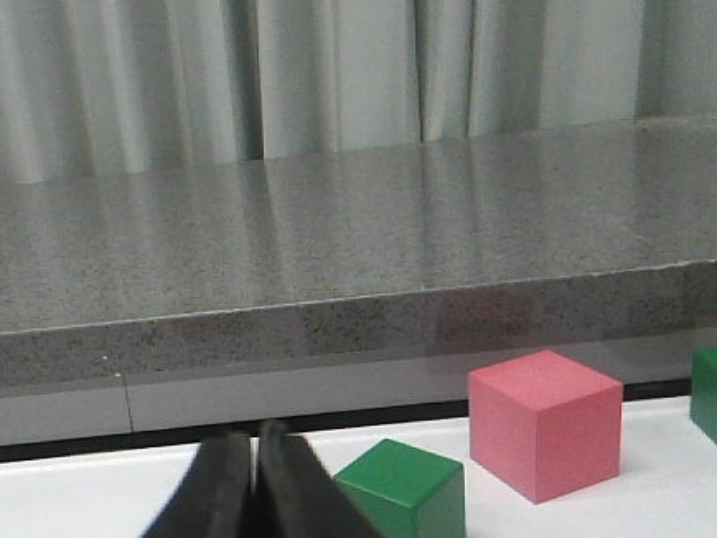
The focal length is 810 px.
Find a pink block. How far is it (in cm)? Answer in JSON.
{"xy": [544, 411], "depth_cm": 44.7}
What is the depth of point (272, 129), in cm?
114.9
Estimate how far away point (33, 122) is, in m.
1.136
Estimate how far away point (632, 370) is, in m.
0.554
